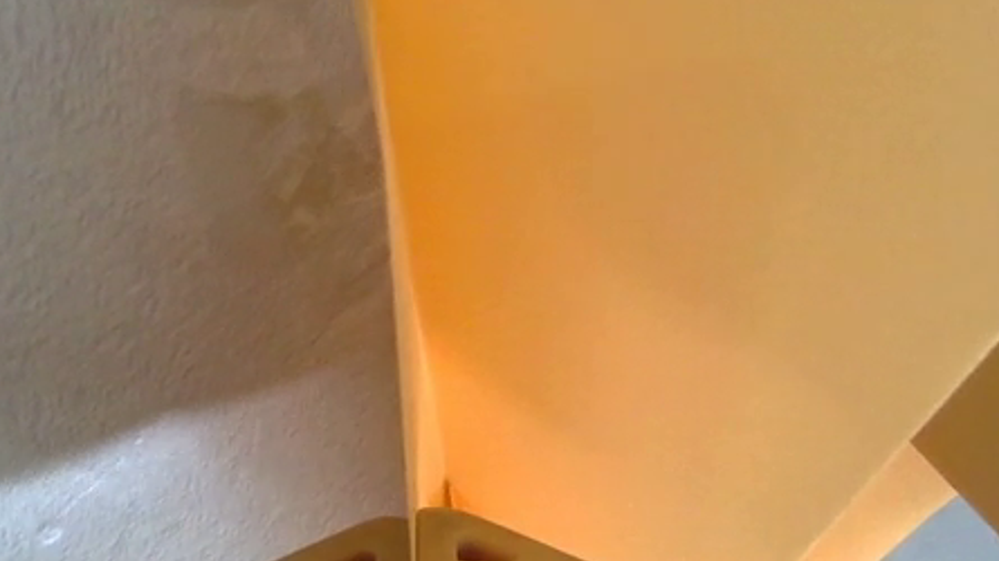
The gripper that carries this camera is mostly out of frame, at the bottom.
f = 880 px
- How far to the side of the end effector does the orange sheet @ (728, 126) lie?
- 33 mm right
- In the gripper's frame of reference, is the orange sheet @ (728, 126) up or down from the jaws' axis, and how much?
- 42 mm up
